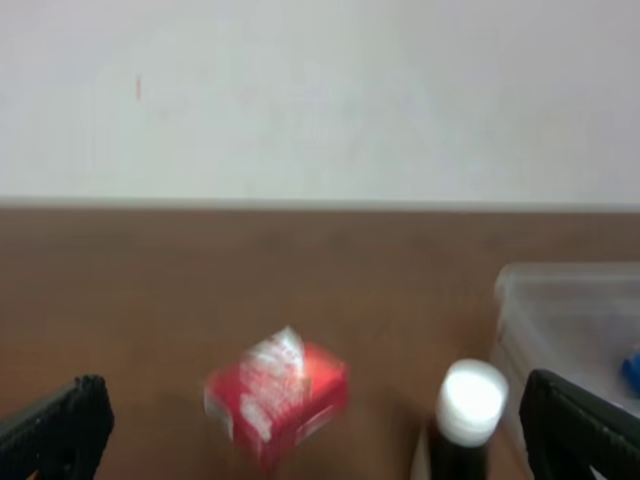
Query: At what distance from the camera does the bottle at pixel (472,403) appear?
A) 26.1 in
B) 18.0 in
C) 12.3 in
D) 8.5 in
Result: D
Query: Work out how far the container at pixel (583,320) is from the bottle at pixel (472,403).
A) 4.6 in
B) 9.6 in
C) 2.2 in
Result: B
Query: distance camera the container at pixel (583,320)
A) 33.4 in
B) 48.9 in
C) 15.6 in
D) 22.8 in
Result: C
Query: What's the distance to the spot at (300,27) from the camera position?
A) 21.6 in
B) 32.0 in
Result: A
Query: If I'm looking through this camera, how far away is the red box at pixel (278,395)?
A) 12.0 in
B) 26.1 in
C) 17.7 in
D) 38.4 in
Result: A
